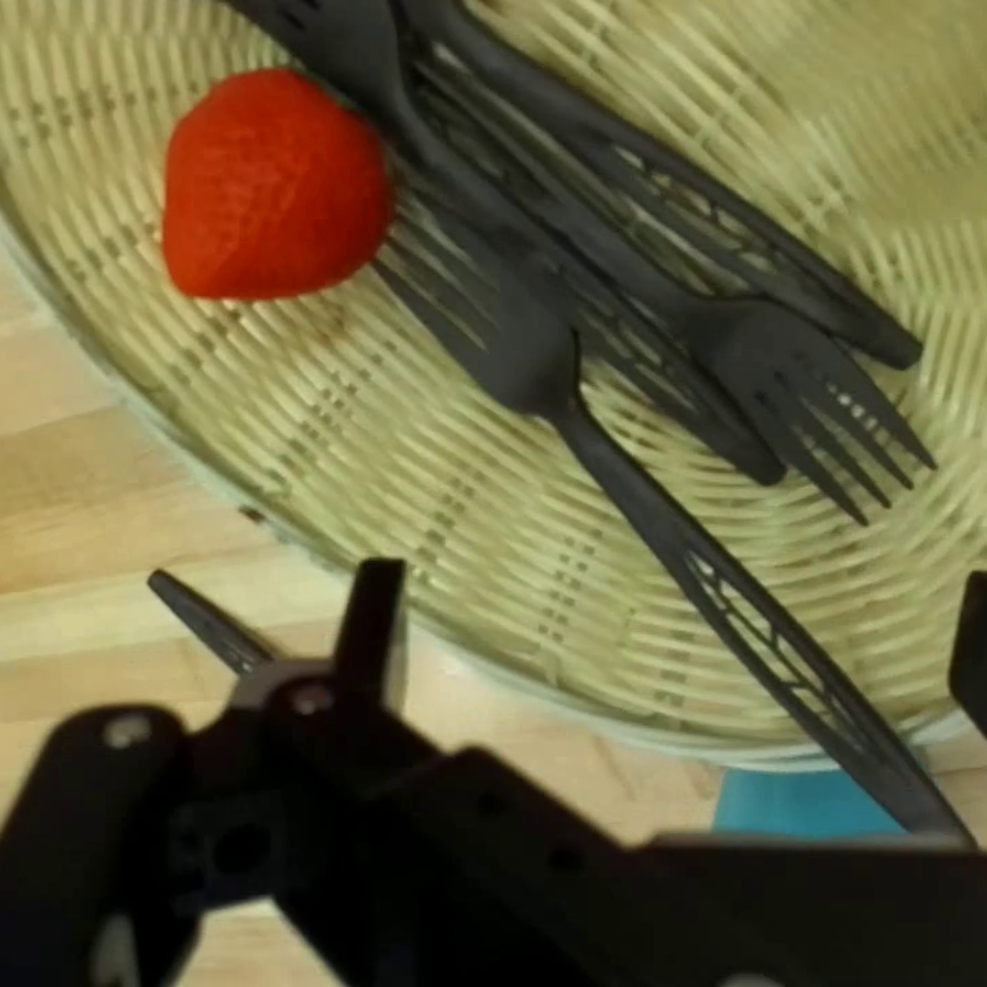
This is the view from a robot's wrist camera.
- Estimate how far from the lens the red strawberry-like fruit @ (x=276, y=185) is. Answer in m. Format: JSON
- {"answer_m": 0.189}
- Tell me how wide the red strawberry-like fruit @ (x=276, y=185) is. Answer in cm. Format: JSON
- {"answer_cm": 4.4}
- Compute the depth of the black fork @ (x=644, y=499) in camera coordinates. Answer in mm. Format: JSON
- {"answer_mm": 208}
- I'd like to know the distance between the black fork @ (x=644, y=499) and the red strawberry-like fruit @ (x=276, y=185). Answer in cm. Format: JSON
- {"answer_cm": 9.5}
